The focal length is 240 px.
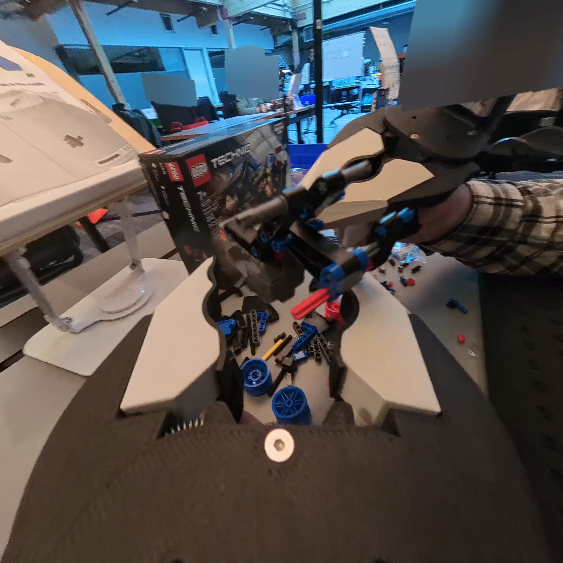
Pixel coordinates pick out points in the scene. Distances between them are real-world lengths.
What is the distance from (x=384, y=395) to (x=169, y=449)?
2.05 inches

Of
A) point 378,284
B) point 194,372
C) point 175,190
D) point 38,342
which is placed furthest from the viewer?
point 38,342

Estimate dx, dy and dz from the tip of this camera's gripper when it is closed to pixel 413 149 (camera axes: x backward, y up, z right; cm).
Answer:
(-1.3, 7.6, 9.2)

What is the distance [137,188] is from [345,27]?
6.887 meters

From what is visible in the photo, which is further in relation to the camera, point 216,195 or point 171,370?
point 216,195

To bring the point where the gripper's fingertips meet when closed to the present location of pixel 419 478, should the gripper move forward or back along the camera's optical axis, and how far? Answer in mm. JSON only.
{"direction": "back", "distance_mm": 107}

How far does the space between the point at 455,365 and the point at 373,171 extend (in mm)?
147

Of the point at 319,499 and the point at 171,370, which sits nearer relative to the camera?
the point at 319,499

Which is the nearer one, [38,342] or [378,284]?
[378,284]

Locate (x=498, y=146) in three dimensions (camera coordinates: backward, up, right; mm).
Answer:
(-456, 260, 419)

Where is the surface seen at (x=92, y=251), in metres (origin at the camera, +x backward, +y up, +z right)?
(-2.140, 0.272, -1.710)

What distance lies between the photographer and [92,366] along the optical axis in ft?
0.923

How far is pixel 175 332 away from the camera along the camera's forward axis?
8.1 centimetres

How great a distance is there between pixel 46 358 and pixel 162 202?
0.811 ft

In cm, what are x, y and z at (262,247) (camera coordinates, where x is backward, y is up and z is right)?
(-11.2, 1.6, -0.9)

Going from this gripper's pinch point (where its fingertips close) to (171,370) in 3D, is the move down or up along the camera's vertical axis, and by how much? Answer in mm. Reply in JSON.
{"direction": "down", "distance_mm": 41}

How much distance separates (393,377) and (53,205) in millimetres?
318

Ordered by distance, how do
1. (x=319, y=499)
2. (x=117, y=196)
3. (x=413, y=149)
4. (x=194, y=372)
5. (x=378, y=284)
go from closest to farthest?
1. (x=319, y=499)
2. (x=194, y=372)
3. (x=378, y=284)
4. (x=413, y=149)
5. (x=117, y=196)

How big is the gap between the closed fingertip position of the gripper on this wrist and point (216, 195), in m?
0.197

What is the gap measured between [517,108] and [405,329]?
6.060 feet

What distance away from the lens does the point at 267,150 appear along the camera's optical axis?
38.3 cm

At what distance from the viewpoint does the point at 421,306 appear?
0.956ft

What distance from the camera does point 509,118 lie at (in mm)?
1211

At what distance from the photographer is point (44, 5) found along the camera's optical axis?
173.44 inches

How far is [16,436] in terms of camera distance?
23.1 centimetres

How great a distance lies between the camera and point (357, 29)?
4749 mm

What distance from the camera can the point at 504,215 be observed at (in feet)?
0.736
